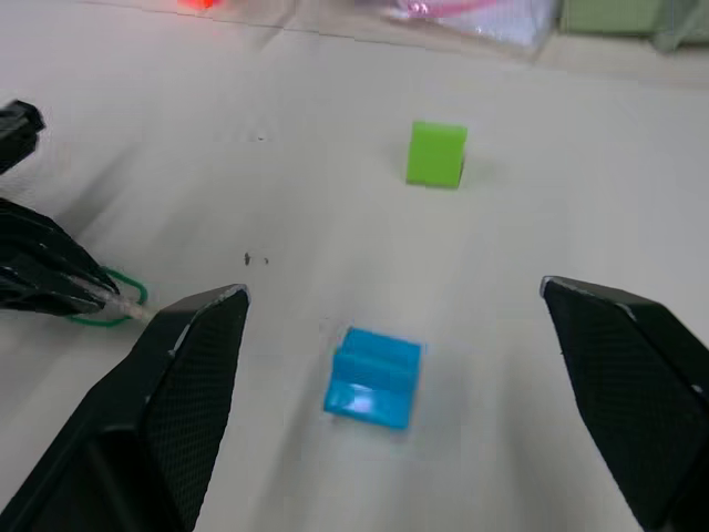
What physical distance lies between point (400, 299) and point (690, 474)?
0.433 ft

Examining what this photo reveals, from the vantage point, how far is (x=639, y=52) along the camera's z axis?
1.096 feet

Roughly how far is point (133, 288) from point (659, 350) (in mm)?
201

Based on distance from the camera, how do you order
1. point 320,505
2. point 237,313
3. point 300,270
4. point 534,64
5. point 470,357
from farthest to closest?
1. point 534,64
2. point 300,270
3. point 470,357
4. point 320,505
5. point 237,313

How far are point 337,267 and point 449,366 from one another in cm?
6.8

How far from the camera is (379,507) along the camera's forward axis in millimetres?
140

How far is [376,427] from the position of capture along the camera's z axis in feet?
0.51

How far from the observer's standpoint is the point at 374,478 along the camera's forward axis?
0.479ft

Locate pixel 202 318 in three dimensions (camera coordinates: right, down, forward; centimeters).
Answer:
(-2.6, 1.0, 7.4)

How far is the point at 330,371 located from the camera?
17.0 cm

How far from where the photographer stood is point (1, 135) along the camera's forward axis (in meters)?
0.17

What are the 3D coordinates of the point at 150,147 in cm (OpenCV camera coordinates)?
(-13.0, -7.2, 27.3)

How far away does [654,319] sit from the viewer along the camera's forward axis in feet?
0.23

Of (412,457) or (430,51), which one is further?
(430,51)

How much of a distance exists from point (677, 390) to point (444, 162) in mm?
179

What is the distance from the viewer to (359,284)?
196mm

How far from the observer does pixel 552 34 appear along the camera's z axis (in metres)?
0.35

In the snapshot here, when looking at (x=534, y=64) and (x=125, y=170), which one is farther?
(x=534, y=64)

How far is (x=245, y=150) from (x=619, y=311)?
0.24 meters

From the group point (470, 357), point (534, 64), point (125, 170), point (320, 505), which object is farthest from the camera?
point (534, 64)

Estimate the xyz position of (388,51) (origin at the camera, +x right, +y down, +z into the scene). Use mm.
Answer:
(25, -164, 337)

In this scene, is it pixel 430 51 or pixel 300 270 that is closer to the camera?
pixel 300 270

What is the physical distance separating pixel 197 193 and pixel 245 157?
38 mm
